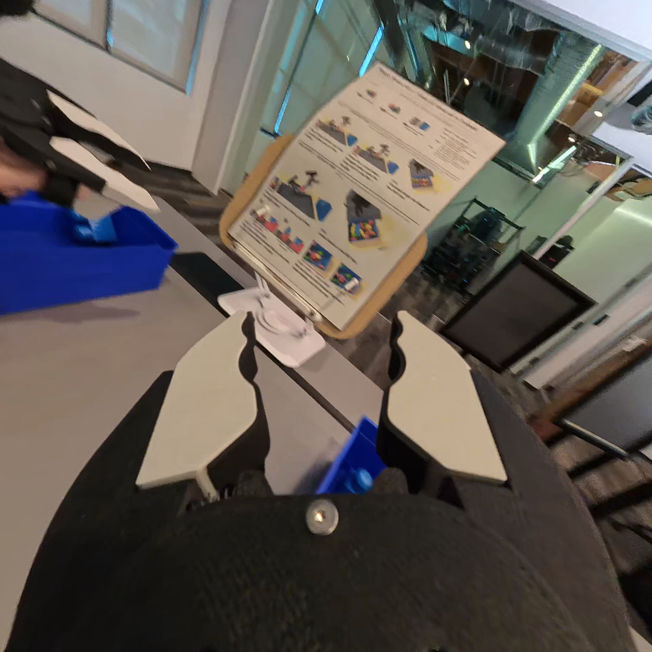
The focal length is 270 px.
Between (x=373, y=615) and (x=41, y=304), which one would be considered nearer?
(x=373, y=615)

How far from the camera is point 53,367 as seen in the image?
33.4 centimetres

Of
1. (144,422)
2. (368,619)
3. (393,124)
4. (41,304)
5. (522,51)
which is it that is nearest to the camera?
(368,619)

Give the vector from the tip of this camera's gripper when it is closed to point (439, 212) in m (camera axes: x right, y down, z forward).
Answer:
(0.179, -0.171, 0.283)

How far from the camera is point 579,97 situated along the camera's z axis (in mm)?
3332

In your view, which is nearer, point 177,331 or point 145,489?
point 145,489

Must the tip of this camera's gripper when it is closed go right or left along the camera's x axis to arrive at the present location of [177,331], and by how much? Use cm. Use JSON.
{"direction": "left", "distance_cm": 25.3}

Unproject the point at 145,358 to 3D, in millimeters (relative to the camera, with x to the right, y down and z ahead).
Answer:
(-267, 48, 403)

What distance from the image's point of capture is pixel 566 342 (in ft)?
10.83

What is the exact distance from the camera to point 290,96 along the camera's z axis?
3.73m

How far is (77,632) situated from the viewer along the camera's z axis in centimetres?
3.8

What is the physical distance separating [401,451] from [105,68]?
3413mm

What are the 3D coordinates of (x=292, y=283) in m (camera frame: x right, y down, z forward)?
(-0.058, -0.074, 0.479)

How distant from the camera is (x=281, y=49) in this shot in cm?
274.9

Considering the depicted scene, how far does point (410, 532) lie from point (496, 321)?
2.968 feet

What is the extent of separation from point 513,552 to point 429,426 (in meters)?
0.03

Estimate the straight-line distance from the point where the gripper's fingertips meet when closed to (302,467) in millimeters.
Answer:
335

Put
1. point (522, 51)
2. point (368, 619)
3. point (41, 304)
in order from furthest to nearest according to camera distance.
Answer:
point (522, 51) → point (41, 304) → point (368, 619)

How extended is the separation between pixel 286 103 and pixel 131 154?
4.49m

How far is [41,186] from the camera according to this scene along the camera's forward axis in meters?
0.24

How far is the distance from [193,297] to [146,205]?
0.29 m

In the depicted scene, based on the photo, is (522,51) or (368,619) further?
(522,51)

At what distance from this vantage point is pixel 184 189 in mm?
2835

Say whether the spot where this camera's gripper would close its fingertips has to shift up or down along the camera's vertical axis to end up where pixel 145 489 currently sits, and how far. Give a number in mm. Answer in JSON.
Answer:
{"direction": "down", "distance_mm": 41}

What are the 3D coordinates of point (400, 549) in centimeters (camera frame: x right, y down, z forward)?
(1.2, 3.8, 4.6)

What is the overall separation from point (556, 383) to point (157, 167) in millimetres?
5640

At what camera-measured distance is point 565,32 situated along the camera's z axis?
8.043 ft
